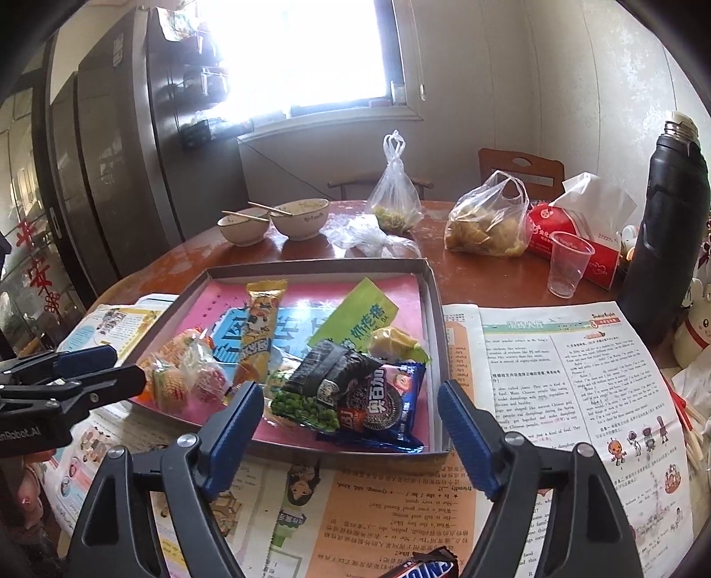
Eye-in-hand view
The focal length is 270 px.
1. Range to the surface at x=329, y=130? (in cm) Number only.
108.1
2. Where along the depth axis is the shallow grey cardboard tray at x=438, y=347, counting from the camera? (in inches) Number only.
8.3
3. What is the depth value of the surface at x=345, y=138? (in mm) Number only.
1100
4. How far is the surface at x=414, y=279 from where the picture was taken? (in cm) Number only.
29.7
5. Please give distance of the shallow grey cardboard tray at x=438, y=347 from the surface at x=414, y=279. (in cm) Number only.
10.7
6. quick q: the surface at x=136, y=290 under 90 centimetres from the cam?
yep
